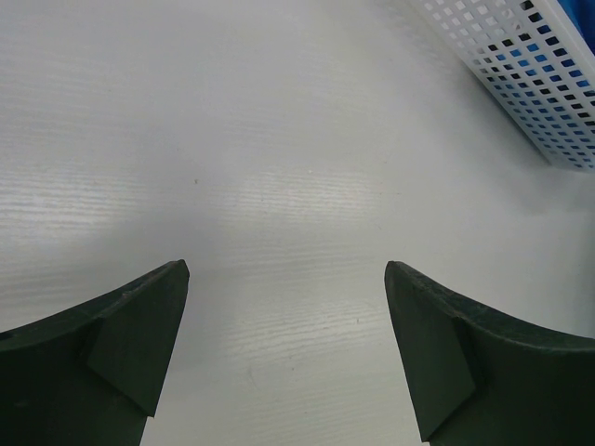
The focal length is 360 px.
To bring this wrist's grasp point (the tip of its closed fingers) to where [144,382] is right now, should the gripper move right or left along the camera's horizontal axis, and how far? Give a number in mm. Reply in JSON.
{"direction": "left", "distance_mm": 41}

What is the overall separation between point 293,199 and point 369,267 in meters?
0.082

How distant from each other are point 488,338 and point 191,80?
0.727ft

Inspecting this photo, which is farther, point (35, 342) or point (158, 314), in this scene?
point (158, 314)

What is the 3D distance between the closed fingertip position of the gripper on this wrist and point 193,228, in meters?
0.102

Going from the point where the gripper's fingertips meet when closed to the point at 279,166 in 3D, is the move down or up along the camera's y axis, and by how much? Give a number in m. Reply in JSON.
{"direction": "up", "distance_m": 0.059}

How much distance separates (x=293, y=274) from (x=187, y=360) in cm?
8.8

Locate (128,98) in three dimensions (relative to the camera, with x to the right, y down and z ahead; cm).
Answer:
(-10.2, -7.7, 21.4)

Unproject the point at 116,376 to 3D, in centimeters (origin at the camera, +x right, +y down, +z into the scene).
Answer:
(-4.7, 3.8, 9.3)

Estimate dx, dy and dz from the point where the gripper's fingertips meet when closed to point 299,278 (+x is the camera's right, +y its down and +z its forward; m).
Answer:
(0.006, 0.019, 0.110)

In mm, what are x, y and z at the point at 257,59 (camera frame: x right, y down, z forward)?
(-29, -115, 246)

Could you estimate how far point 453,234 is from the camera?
320 millimetres

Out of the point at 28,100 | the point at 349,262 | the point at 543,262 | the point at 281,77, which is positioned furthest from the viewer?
the point at 543,262

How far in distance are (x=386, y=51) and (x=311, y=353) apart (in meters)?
0.242

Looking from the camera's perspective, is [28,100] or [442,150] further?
[442,150]

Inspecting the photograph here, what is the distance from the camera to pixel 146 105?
218 millimetres

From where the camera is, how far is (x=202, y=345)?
0.232 m

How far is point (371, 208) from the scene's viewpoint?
28.5 centimetres

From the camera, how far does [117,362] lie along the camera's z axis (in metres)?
0.093

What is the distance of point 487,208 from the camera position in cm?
33.8

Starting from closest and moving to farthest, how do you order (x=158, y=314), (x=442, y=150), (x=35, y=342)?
(x=35, y=342) < (x=158, y=314) < (x=442, y=150)

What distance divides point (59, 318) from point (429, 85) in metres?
0.313

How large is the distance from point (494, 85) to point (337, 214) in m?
0.186

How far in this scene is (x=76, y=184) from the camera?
0.203 metres

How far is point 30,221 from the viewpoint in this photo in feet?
0.638

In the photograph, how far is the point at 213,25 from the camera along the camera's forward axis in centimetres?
23.4
